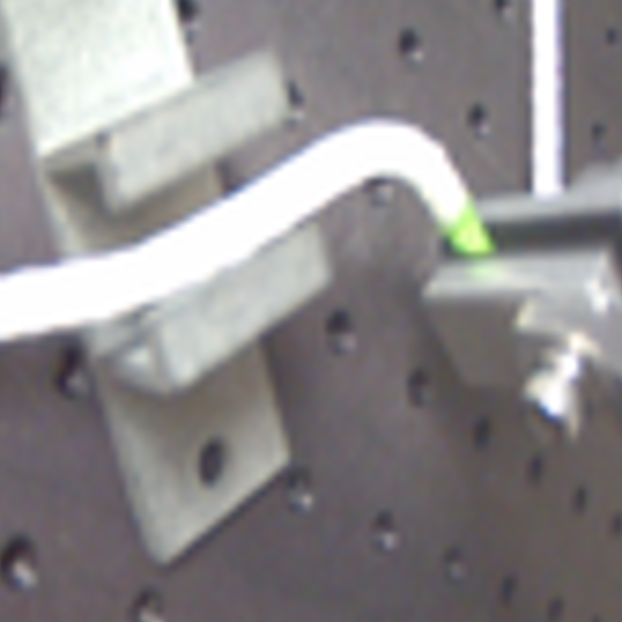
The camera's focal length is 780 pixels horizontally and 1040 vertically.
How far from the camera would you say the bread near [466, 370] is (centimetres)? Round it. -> bread not found
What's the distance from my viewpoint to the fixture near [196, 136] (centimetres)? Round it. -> 10
